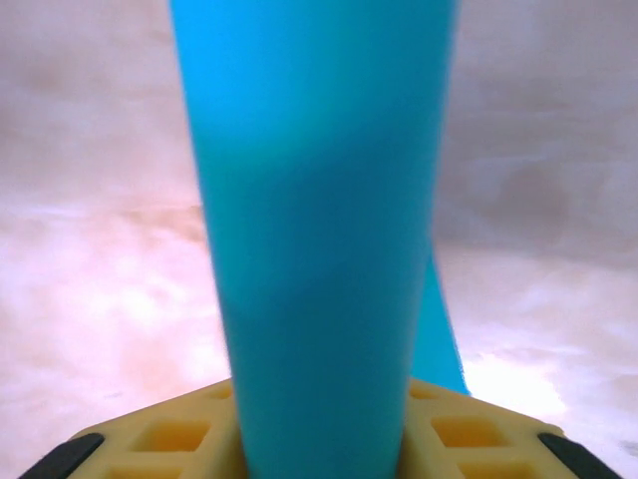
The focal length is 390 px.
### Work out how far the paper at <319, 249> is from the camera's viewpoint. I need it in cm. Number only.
4.6

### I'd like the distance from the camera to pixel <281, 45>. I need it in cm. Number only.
3.8

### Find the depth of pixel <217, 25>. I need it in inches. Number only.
1.5

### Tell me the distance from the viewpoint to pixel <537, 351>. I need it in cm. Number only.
13.2

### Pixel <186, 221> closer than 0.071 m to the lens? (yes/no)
No

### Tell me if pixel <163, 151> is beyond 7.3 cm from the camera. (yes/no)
Yes

